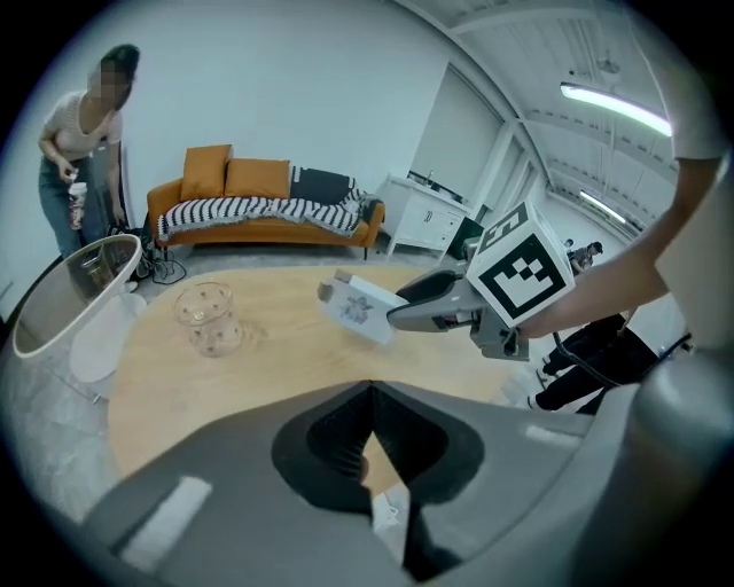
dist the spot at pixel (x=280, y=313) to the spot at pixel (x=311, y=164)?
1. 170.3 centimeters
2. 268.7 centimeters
1
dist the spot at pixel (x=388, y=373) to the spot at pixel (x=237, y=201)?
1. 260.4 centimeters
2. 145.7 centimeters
2
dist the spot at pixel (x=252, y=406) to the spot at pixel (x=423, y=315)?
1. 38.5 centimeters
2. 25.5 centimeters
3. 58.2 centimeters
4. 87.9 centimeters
2
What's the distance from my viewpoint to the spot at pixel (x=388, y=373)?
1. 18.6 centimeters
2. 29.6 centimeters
2
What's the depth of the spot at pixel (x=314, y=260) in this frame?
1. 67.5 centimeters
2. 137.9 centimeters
2
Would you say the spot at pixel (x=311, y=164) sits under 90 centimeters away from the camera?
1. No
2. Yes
1
